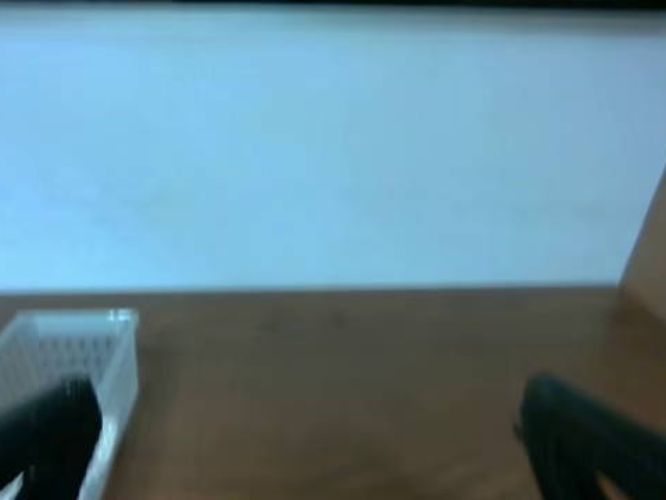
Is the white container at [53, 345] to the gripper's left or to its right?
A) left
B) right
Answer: A)
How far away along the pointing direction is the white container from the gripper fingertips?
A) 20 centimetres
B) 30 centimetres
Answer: B)
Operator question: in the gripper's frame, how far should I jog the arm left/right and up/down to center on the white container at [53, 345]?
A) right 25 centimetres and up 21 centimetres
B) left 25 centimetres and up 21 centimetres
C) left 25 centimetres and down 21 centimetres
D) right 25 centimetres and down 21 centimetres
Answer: C)
